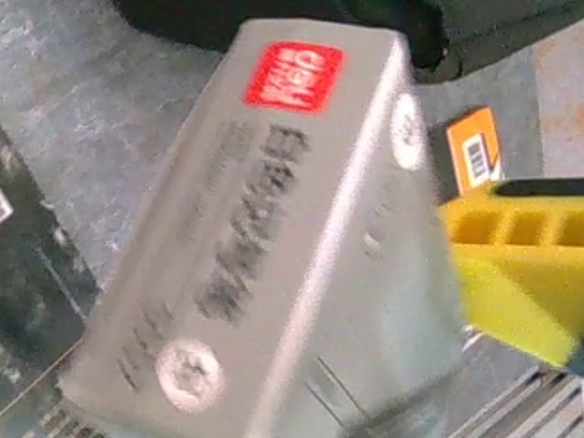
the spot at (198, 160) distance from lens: 126 mm
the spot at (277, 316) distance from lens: 109 mm
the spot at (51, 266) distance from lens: 282 mm
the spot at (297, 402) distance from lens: 110 mm
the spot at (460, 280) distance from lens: 197 mm
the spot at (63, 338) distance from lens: 287 mm
